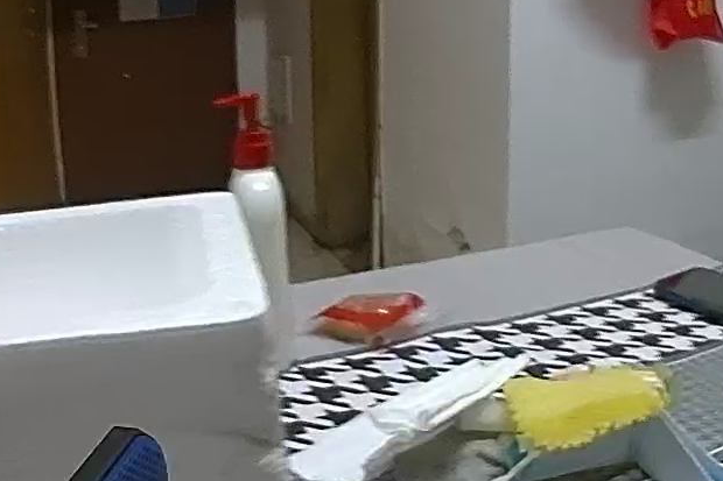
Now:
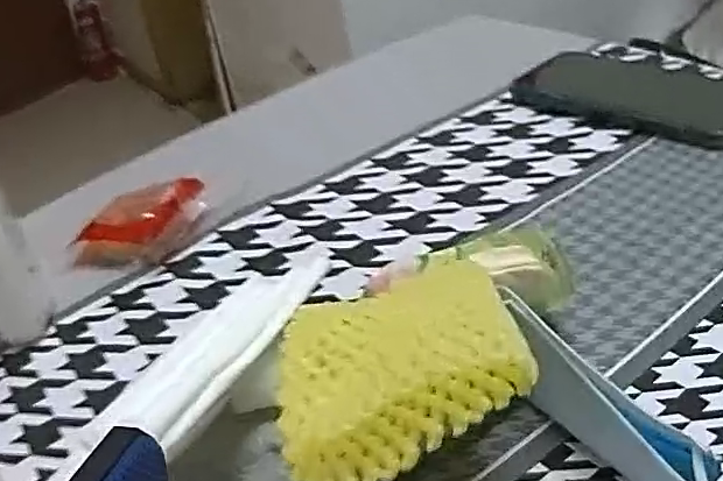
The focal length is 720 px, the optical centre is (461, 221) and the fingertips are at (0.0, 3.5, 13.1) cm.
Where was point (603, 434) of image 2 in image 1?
out of view
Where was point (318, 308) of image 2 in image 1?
[523, 379]
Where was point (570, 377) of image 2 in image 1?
[675, 445]
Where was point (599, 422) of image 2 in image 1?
[686, 474]
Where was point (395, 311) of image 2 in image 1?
[576, 384]
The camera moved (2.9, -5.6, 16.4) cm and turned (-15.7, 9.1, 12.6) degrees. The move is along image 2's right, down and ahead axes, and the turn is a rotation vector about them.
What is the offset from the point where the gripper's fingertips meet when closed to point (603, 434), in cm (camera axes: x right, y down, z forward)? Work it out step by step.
Same point in image 1: out of view, so can't triangulate
Depth by eye ≈ 22.0 cm
Right of the camera ≈ 4.5 cm
Down from the camera ≈ 6.8 cm
Offset = (right, down, depth) − fingertips = (4.5, 6.8, 22.0) − (0.0, 3.5, 13.1) = (4.5, 3.3, 8.9) cm
Would the fingertips close on that exact spot? no
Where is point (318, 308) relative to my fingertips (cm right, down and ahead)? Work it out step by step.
Same point in image 1: (523, 379)
Lens distortion: small
With the camera's turn undone = (523, 379) rotated by (15.7, -9.1, -12.6) degrees = (419, 176)
Disparity in y = 176 − 308 = -132 px
Pixels from centre = 176 − 221 = -45 px
Depth = (focal length × move down − pixels from centre × move ahead) ÷ disparity = (720 × (-5.6) − (-45) × 16.4) ÷ (-132) = (-4032 − (-738)) ÷ (-132) = -3294 ÷ (-132) = 25.0 cm
Right of the camera = (x − centre x) × depth ÷ focal length = (318 − 461) × 25.0 ÷ 720 = -5.0 cm
Down from the camera = (y − centre y) × depth ÷ focal length = (308 − 221) × 25.0 ÷ 720 = 3.0 cm
Offset = (right, down, depth) − fingertips = (-5.0, 3.0, 25.0) − (0.0, 3.5, 13.1) = (-5.0, -0.5, 11.9) cm
Would the fingertips close on that exact spot? no
